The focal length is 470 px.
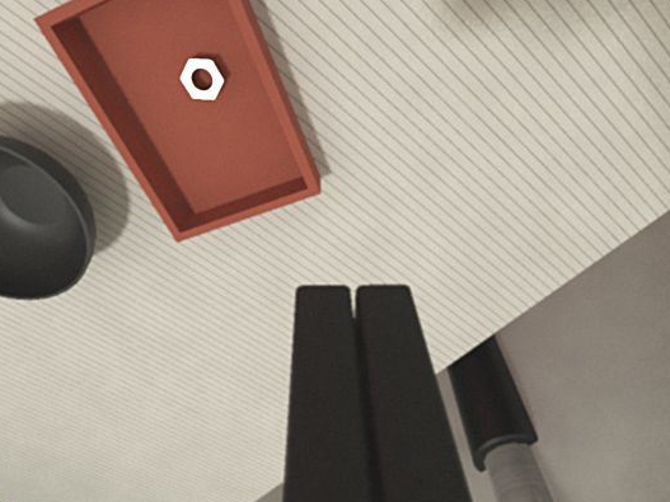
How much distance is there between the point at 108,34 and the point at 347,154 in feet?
0.627

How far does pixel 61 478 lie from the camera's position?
622 mm

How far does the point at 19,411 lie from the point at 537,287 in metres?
0.601

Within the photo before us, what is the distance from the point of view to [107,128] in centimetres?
33.4

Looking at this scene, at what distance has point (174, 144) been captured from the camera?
1.214ft

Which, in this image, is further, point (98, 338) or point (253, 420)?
point (253, 420)

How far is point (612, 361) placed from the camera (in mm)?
538

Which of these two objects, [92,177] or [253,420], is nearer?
[92,177]

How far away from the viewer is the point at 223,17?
32.3cm

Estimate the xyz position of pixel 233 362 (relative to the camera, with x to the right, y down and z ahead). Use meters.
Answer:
(-0.111, 0.122, 0.505)

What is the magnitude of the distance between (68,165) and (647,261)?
2.080ft

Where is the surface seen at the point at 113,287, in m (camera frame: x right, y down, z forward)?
(-0.216, 0.036, 0.449)

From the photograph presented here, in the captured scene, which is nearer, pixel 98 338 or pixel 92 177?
pixel 92 177

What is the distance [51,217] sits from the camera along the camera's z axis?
40.2 cm

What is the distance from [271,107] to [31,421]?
19.53 inches

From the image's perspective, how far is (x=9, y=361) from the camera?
501mm

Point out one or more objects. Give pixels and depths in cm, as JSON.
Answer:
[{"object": "tray", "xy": [154, 108], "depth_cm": 35.5}, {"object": "nut", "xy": [193, 83], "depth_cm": 33.7}, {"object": "bowl", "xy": [0, 215], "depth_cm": 39.8}]

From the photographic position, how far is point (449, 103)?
360mm
